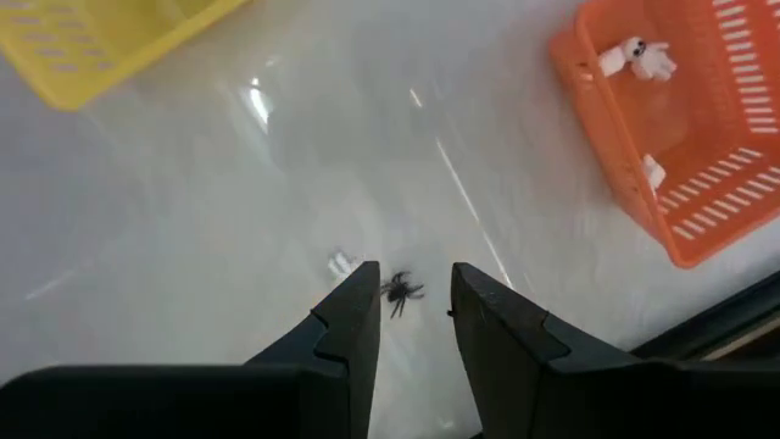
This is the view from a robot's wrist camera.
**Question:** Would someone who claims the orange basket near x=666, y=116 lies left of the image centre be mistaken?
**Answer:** Yes.

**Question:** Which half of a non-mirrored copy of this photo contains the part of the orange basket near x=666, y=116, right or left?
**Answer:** Right.

